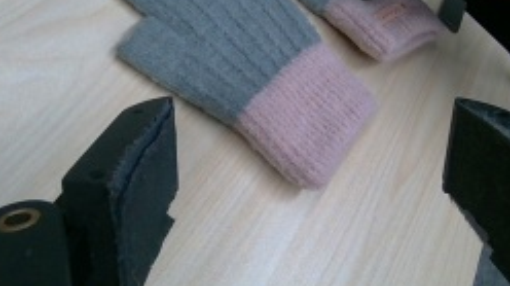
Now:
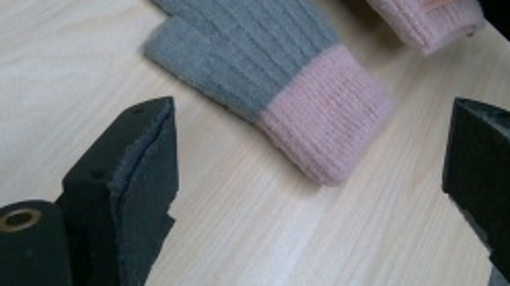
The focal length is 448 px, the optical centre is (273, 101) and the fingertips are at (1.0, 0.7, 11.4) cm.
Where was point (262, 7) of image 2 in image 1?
[240, 5]
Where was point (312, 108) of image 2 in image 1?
[291, 109]
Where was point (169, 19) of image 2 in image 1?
[143, 19]
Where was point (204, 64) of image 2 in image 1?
[179, 66]
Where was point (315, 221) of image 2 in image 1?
[295, 225]
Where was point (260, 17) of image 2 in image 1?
[237, 16]
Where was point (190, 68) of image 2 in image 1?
[164, 70]
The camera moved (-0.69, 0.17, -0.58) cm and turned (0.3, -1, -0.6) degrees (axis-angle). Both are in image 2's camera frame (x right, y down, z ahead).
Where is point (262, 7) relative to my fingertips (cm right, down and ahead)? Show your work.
In image 1: (240, 5)
Lens distortion: small
Corrected for the turn = (240, 5) rotated by (-0.3, 1, 0.6) degrees = (249, 7)
Shift in x = 249 - 262 = -13 px
Pixels from centre = 249 - 273 = -24 px
Depth = (focal length * move right - pixels from centre * move ahead) / shift = (448 * (-0.69) - (-24) * (-0.58)) / (-13) = (-309.12 - 13.92) / (-13) = -323.04 / (-13) = 24.8 cm
Right of the camera = (x - centre x) * depth / focal length = (262 - 273) * 24.8 / 448 = -0.6 cm
Down from the camera = (y - centre y) * depth / focal length = (7 - 101) * 24.8 / 448 = -5.2 cm
From the fingertips = (right, down, depth) - fingertips = (-0.6, -5.2, 24.8) - (1.0, 0.7, 11.4) = (-1.6, -5.9, 13.4) cm
Between the fingers? no
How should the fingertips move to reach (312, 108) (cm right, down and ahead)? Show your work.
In image 1: (291, 109)
Lens distortion: small
Corrected for the turn = (291, 109) rotated by (-0.3, 1, 0.6) degrees = (299, 112)
Shift in x = 299 - 312 = -13 px
Pixels from centre = 299 - 273 = 26 px
Depth = (focal length * move right - pixels from centre * move ahead) / shift = (448 * (-0.69) - 26 * (-0.58)) / (-13) = (-309.12 - (-15.08)) / (-13) = -294.04 / (-13) = 22.6 cm
Right of the camera = (x - centre x) * depth / focal length = (312 - 273) * 22.6 / 448 = 2.0 cm
Down from the camera = (y - centre y) * depth / focal length = (108 - 101) * 22.6 / 448 = 0.4 cm
From the fingertips = (right, down, depth) - fingertips = (2.0, 0.4, 22.6) - (1.0, 0.7, 11.4) = (1.0, -0.3, 11.2) cm
Between the fingers? no
